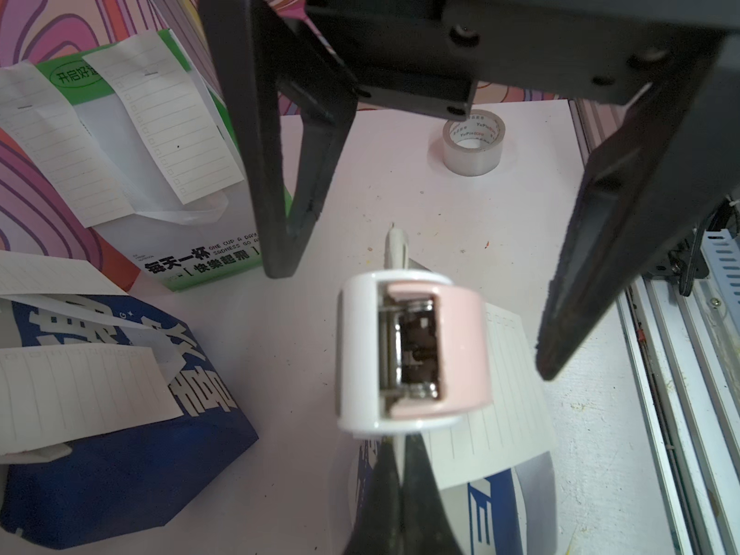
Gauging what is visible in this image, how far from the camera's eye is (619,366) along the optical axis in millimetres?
323

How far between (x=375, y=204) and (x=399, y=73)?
1.273 ft

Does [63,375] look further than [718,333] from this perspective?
No

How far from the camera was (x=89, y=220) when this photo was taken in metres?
0.381

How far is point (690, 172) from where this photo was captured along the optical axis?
6.0 cm

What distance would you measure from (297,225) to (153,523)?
360 mm

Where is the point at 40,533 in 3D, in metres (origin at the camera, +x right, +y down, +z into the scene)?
(-0.221, 0.162, 0.234)

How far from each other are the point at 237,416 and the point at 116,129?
305 millimetres

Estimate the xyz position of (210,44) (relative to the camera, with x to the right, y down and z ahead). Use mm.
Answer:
(-44, -61, 89)

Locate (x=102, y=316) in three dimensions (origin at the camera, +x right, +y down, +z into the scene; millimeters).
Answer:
(-242, 33, 308)

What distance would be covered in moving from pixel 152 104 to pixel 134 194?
0.326 ft

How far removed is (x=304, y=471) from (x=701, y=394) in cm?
42.7

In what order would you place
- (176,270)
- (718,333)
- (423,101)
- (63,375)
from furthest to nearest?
(176,270) → (718,333) → (63,375) → (423,101)

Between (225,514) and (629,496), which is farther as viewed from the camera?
(225,514)

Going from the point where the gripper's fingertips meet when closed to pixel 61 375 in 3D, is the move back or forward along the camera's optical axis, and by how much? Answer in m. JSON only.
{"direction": "forward", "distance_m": 0.128}

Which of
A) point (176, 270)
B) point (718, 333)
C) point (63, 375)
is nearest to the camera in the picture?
point (63, 375)

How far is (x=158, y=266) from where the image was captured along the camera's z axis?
458mm

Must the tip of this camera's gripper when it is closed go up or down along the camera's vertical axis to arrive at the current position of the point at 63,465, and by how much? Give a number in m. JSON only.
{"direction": "down", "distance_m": 0.058}

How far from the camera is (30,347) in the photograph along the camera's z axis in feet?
0.741

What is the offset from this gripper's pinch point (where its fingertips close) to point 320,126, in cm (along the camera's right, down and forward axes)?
(-2.9, -10.8, 3.6)

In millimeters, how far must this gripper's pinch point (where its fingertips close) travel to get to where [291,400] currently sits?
323

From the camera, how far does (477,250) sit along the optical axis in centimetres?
42.7

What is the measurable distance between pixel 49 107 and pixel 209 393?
11.90 inches

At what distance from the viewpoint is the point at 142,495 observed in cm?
28.2

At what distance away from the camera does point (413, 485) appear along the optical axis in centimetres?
7.1

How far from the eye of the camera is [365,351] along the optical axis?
0.071m

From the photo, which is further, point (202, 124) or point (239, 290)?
point (239, 290)
